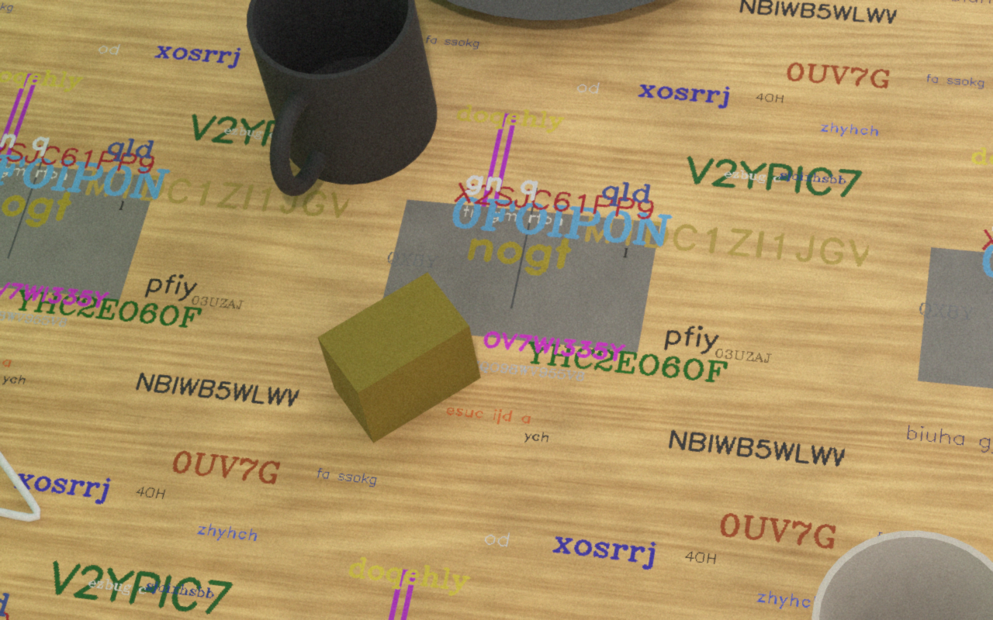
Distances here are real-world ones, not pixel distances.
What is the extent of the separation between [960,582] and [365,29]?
1.467 ft

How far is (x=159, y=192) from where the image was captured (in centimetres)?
120.9

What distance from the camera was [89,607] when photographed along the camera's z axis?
3.552 feet

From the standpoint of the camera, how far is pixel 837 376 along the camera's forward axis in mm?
1106

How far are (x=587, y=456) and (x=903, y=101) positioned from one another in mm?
261

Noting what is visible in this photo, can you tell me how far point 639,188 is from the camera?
1177 millimetres

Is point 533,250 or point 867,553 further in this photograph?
point 533,250

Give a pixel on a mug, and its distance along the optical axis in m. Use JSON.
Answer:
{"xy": [348, 106], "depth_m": 1.142}

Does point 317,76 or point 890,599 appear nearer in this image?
point 890,599

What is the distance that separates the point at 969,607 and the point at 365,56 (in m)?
0.458

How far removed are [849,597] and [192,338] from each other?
1.208 feet

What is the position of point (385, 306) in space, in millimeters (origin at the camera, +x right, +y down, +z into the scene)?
(-53, -2, 1097)

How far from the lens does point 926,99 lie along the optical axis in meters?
1.188

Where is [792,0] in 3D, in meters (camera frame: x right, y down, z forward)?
(0.159, -0.166, 1.232)

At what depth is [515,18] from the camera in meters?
1.217

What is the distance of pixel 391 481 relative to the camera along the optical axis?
1.101 m

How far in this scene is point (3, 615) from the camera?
3.560 ft

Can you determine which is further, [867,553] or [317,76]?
[317,76]
